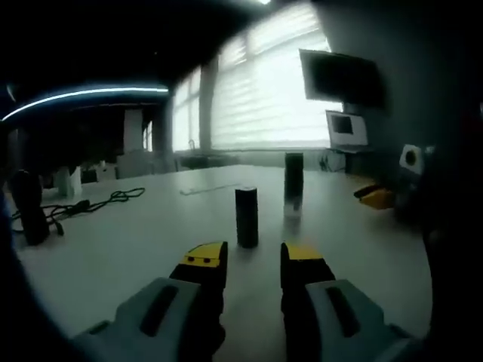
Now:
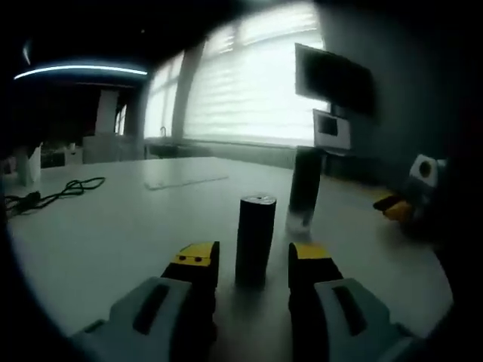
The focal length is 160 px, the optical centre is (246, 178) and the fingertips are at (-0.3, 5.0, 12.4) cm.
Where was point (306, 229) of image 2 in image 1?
[296, 215]
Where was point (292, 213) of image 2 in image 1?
[286, 202]
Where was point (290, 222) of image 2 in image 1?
[285, 210]
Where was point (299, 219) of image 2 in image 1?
[290, 205]
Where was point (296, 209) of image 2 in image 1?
[288, 199]
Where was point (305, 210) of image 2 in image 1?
[294, 198]
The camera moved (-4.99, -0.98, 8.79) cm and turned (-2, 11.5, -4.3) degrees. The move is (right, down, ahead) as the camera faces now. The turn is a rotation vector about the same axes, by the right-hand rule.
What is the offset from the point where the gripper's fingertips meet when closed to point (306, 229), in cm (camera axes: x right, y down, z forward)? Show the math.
Match in image 1: (296, 215)
Lens distortion: small
With the camera's turn undone = (296, 215) rotated by (2, -11.5, 4.3) degrees = (260, 210)
Shift in x = 260 - 306 = -46 px
Pixels from centre = 260 - 246 = 14 px
Depth = (focal length * move right - pixels from centre * move ahead) / shift = (160 * (-4.99) - 14 * 8.79) / (-46) = (-798.4 - 123.06) / (-46) = -921.46 / (-46) = 20.0 cm
Right of the camera ≈ 8.1 cm
Down from the camera ≈ 7.0 cm
Offset = (right, down, depth) - fingertips = (8.1, 7.0, 20.0) - (-0.3, 5.0, 12.4) = (8.4, 2.0, 7.6) cm
Is that point where the fingertips would close? no
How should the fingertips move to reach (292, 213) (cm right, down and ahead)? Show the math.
Match in image 1: (286, 202)
Lens distortion: small
With the camera's turn undone = (286, 202) rotated by (2, -11.5, 4.3) degrees = (251, 197)
Shift in x = 251 - 292 = -41 px
Pixels from centre = 251 - 246 = 5 px
Depth = (focal length * move right - pixels from centre * move ahead) / shift = (160 * (-4.99) - 5 * 8.79) / (-41) = (-798.4 - 43.95) / (-41) = -842.35 / (-41) = 20.5 cm
Right of the camera ≈ 6.2 cm
Down from the camera ≈ 4.6 cm
Offset = (right, down, depth) - fingertips = (6.2, 4.6, 20.5) - (-0.3, 5.0, 12.4) = (6.5, -0.4, 8.1) cm
Is that point where the fingertips would close? no
